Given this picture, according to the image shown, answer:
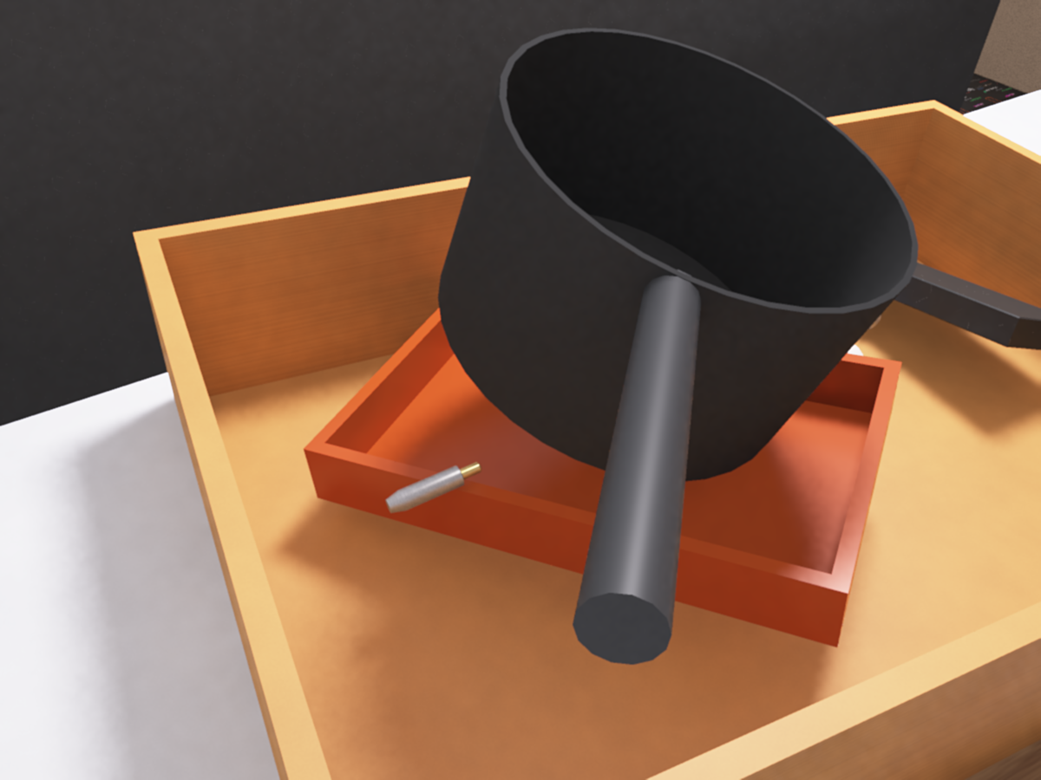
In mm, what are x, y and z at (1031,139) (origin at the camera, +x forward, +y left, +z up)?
(978, -543, 267)

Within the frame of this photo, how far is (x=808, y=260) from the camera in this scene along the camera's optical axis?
0.49m

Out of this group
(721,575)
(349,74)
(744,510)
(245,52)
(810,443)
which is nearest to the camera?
(721,575)

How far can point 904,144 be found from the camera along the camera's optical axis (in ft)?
2.38

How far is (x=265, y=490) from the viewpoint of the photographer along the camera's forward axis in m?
0.53

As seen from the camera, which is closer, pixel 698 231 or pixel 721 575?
pixel 721 575

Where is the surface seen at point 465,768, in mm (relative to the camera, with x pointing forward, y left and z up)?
(404, 24, -166)

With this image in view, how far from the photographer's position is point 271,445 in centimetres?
55.5

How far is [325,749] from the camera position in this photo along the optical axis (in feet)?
1.34

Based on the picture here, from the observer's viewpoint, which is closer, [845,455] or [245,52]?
[845,455]

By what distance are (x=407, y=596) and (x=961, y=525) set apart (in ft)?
1.05

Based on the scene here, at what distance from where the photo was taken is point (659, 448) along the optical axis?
245 mm

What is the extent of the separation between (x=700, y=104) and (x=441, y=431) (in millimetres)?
231

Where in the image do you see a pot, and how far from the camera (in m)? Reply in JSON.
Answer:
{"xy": [579, 289], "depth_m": 0.359}

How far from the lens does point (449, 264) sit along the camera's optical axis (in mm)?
441

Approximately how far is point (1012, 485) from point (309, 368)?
44.8cm

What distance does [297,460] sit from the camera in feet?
1.79

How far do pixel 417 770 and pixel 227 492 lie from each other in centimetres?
14.9
